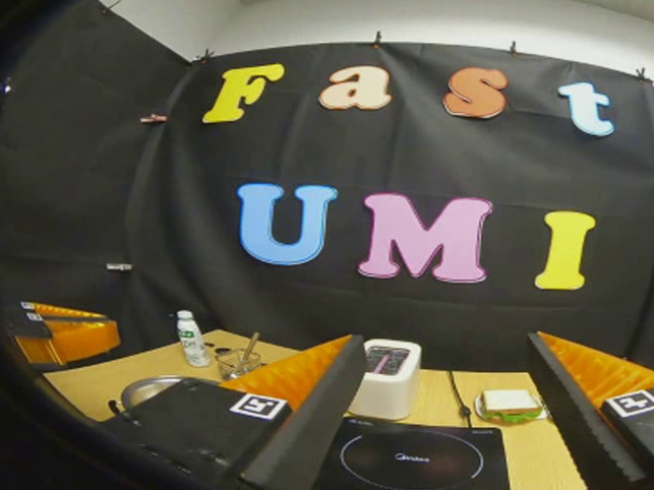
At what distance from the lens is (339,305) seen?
0.898 meters

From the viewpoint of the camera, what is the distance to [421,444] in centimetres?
39.2

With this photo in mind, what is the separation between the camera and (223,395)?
8.4 cm

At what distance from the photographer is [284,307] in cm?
97.3

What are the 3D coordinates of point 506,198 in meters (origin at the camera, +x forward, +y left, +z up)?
(0.711, -0.468, 0.142)

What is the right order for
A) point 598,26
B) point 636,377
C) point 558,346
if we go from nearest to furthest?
point 636,377 → point 558,346 → point 598,26

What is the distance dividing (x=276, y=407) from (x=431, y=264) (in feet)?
2.538

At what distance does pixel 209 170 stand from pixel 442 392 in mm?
1045

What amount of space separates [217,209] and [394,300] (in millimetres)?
691

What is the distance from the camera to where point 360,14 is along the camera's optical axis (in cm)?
90.2

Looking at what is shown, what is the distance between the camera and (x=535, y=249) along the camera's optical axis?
686 mm

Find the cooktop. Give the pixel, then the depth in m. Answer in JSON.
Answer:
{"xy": [408, 460], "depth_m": 0.353}

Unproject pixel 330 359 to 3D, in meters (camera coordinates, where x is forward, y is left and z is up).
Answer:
(0.127, 0.003, -0.056)

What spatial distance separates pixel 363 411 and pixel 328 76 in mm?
1064

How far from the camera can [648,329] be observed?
0.510 m

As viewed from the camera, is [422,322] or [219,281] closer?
[422,322]

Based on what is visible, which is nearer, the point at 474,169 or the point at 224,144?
the point at 474,169

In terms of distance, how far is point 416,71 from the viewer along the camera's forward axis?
2.604 ft
